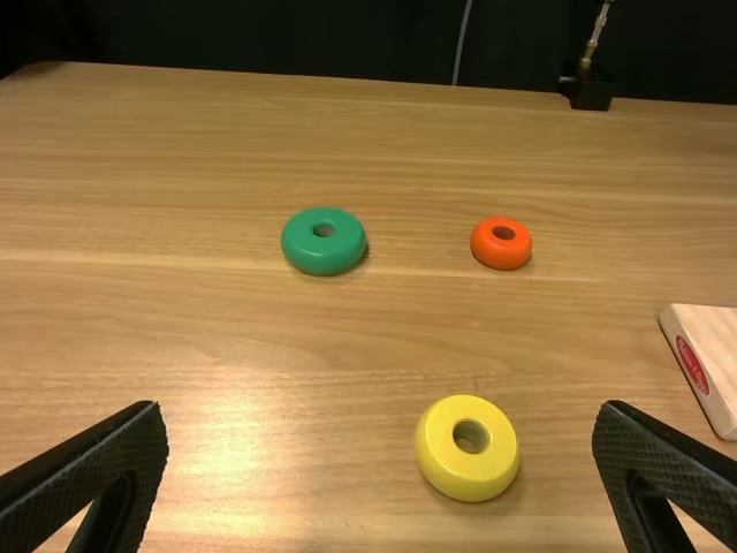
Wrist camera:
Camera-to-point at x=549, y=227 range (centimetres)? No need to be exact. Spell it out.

thirty-six centimetres

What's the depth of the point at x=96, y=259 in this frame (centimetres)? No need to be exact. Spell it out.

thirty centimetres

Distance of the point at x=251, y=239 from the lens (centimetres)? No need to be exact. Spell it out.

thirty-three centimetres

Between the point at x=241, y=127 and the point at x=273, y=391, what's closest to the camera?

the point at x=273, y=391

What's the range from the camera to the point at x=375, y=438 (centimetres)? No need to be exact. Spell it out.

twenty-two centimetres

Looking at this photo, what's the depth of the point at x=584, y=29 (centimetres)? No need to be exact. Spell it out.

fifty-five centimetres

